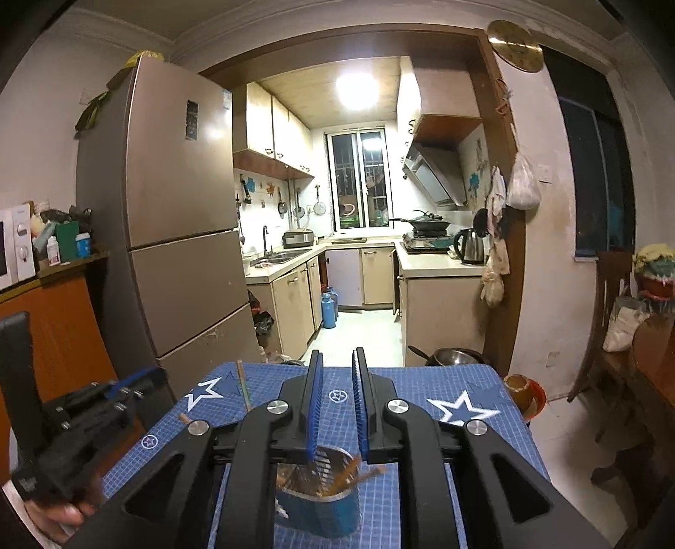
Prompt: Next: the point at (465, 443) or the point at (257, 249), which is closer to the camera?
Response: The point at (465, 443)

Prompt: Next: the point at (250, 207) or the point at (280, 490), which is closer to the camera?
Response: The point at (280, 490)

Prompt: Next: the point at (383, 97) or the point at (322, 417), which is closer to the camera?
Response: The point at (322, 417)

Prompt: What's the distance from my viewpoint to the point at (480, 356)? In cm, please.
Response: 135 cm

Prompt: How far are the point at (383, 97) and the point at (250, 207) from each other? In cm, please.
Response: 175 cm

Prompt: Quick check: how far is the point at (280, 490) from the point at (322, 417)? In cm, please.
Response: 29 cm

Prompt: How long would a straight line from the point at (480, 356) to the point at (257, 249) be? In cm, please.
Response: 211 cm

